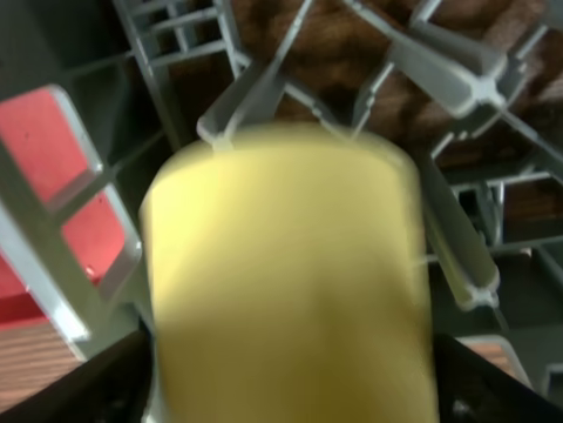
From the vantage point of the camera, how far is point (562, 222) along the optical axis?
0.575 ft

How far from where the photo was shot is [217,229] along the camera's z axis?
0.251 ft

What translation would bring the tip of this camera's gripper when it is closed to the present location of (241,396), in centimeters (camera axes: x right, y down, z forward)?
(-0.9, 0.0, -2.4)

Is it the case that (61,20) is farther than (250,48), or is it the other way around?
(250,48)

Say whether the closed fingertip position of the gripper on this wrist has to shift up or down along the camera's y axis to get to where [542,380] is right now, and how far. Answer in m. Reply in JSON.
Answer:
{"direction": "down", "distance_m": 0.022}

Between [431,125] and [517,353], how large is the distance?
0.10 metres

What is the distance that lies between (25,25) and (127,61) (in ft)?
0.16

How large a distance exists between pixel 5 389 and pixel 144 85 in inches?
11.45

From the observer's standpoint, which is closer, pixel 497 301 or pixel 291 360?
pixel 291 360

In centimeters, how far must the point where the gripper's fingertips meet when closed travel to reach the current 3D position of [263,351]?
2.6

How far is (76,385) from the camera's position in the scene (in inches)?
2.60

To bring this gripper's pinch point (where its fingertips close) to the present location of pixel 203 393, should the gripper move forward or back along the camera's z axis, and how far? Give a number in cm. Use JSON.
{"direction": "back", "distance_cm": 2.1}

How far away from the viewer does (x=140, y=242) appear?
134 mm

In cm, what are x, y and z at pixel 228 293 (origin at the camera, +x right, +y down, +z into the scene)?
(-1.0, 1.6, 7.4)

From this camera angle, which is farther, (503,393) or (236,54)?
(236,54)

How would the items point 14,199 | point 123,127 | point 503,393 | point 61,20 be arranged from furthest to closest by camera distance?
point 123,127 → point 61,20 → point 14,199 → point 503,393

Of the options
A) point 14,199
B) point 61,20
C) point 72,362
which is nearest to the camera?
point 14,199

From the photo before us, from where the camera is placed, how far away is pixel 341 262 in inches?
2.93

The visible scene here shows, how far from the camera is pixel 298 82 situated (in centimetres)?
15.5

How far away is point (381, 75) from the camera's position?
0.14m

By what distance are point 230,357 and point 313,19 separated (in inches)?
4.94

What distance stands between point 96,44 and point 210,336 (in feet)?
0.37

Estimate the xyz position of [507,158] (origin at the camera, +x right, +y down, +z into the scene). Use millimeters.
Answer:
(100, -24, 165)

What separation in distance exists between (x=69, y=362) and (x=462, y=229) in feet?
0.93

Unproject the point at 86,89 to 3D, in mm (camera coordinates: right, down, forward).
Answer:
(-61, -38, 120)

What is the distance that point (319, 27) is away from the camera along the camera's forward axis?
14.5cm

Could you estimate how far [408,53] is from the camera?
11.4 centimetres
